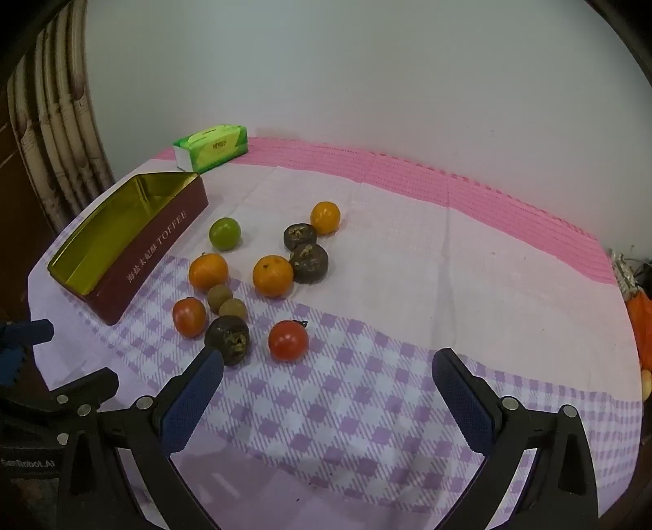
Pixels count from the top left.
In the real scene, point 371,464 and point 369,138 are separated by 0.53 m, point to point.
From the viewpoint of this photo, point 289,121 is 0.49 m away.
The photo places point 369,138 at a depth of 0.46 m.
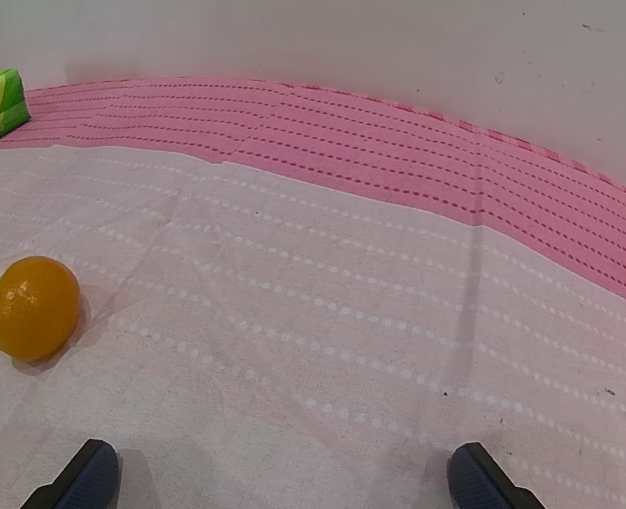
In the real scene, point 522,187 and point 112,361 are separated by 0.25 m, point to point.
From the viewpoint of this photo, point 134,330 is 0.13 m away.
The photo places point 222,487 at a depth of 0.10 m.
